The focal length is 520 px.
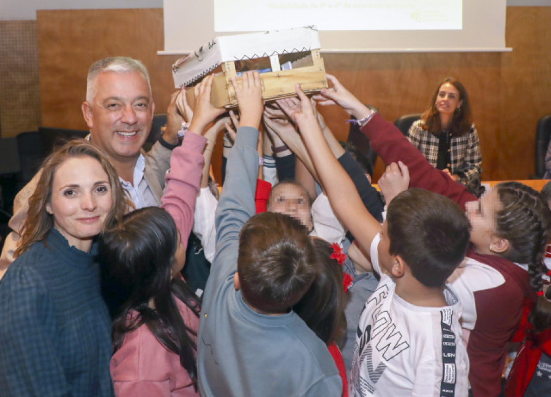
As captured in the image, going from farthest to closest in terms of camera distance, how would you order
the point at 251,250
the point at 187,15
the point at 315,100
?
1. the point at 187,15
2. the point at 315,100
3. the point at 251,250

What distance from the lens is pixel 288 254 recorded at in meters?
1.12

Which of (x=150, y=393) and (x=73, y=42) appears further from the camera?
(x=73, y=42)

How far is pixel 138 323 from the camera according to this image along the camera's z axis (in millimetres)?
1345

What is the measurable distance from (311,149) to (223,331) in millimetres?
640

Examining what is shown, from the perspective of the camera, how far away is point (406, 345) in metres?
1.26

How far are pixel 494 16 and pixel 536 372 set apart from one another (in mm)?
3981

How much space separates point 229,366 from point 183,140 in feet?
2.38

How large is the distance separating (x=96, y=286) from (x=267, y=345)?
541 millimetres

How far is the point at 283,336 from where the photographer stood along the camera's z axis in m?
1.15

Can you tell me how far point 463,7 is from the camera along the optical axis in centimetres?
475

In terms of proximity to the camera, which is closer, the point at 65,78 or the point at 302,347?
the point at 302,347

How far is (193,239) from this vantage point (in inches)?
74.7

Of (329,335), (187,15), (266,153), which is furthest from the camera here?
(187,15)

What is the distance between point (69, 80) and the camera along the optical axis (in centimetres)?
486

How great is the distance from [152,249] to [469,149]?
3.42m

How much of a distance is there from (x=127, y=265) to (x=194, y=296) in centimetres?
29

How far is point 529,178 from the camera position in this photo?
4.58 m

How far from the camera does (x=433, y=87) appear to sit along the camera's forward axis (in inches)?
200

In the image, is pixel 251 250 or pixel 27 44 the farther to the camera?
pixel 27 44

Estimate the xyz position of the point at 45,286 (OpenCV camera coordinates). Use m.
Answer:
(-0.55, 0.21, 1.24)

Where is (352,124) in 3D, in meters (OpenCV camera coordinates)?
(0.62, -0.60, 4.22)

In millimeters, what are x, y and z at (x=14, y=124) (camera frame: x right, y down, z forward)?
(-2531, -723, 5051)
